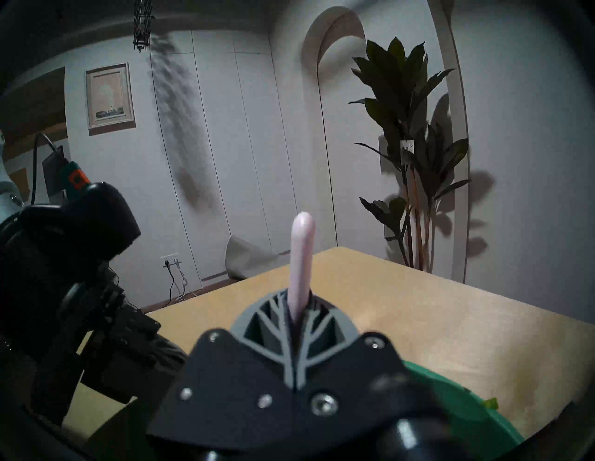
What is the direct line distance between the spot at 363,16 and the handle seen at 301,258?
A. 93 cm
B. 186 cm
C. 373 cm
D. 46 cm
B
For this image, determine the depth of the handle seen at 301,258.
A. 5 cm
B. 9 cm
B
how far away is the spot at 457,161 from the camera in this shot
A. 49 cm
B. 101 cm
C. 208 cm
B
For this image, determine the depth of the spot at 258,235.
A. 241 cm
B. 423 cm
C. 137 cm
A
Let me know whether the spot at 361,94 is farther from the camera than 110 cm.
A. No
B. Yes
B
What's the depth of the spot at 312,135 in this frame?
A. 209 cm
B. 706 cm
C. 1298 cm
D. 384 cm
A
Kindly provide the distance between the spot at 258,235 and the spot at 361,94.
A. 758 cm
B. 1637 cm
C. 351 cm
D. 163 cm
D
